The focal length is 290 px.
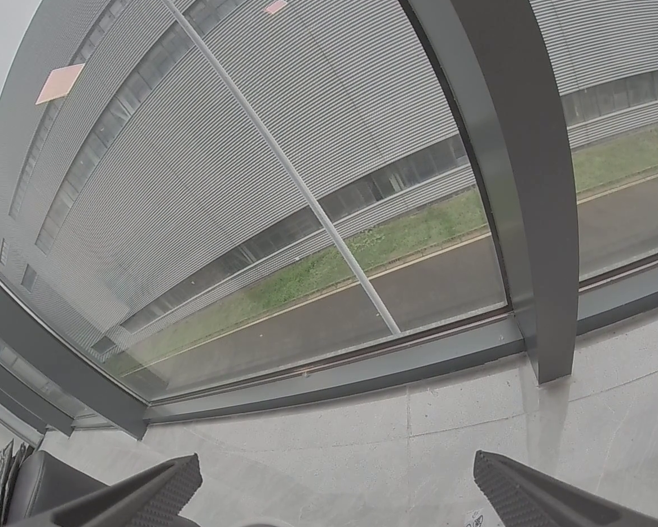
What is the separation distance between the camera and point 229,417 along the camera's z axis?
78.2 cm

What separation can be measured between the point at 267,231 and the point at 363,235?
16.4cm

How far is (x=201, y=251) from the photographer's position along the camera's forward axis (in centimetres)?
55.0

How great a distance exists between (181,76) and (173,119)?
0.219 feet

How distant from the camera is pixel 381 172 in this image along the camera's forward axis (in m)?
0.419

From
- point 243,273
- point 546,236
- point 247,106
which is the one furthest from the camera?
point 243,273

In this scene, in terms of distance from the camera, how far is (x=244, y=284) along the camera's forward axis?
58.3cm

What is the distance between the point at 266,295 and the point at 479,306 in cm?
42.9

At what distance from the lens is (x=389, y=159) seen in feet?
1.335

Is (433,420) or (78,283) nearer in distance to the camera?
(433,420)

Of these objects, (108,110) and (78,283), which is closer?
(108,110)

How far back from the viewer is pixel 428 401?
512mm

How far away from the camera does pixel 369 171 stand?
42.1 cm

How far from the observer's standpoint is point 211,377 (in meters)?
0.810

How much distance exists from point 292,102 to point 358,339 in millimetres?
476

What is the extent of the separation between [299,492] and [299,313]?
1.264 ft

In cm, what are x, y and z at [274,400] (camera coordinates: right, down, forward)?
(-14.4, 35.1, 69.5)

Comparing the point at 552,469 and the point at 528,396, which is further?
the point at 528,396

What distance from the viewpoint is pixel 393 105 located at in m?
0.364

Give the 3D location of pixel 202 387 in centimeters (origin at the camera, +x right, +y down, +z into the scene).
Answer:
(-42.1, 39.7, 85.4)

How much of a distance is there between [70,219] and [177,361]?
494mm

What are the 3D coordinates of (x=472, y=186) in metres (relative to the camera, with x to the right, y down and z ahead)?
(0.209, -0.117, 0.404)

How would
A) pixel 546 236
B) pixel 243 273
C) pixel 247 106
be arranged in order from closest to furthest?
pixel 546 236
pixel 247 106
pixel 243 273
